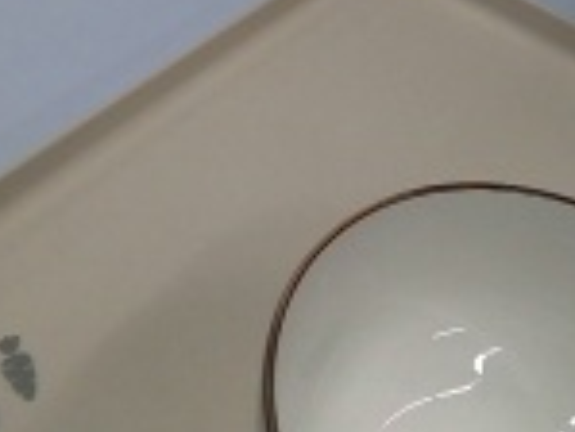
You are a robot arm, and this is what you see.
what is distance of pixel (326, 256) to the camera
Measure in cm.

About 18.5 cm from the camera.

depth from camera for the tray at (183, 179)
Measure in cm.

Around 27.4 cm.

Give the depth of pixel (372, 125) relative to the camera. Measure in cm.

Depth: 30.4 cm.

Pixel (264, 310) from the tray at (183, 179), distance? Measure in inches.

Around 2.2 in, point to point.

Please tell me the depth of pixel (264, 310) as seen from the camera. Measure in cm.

Maybe 24.7 cm.

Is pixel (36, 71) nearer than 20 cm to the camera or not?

no

